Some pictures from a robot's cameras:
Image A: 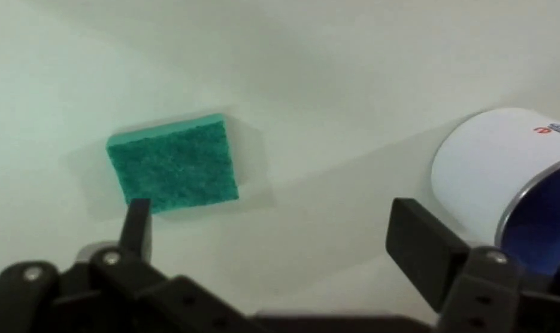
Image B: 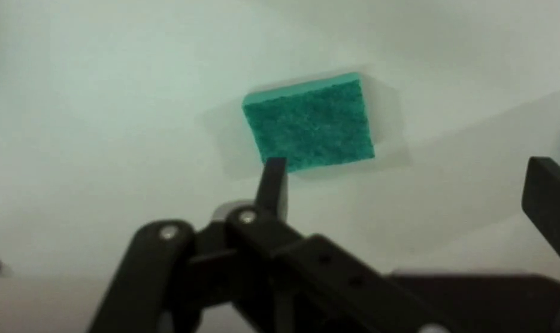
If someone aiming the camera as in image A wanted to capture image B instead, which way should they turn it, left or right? left
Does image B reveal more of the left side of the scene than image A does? yes
